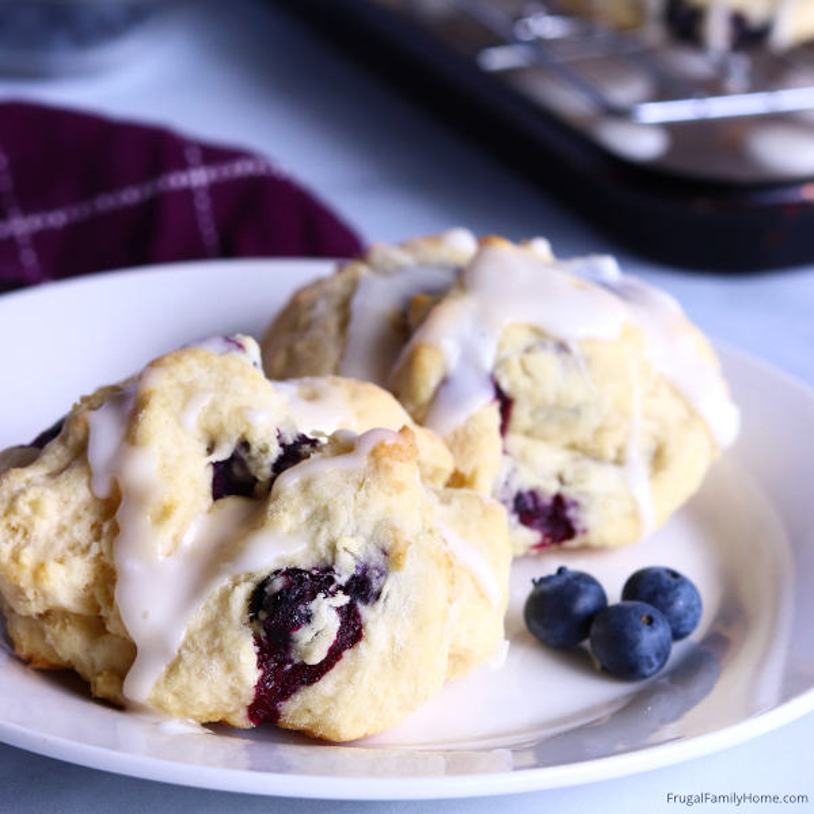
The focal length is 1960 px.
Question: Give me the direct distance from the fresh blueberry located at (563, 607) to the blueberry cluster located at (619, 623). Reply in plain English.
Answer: Looks like 1.1cm.

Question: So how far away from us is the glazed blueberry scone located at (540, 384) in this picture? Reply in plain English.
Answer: 35.5cm, roughly.

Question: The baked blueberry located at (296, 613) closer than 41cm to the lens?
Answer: Yes.

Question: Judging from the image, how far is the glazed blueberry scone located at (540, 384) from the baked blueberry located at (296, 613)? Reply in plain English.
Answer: Best guess: 8.0cm.

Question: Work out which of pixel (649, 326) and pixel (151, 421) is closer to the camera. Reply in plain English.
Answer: The closer one is pixel (151, 421).

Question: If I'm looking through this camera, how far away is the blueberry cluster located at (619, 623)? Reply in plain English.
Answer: That's 32.9cm.

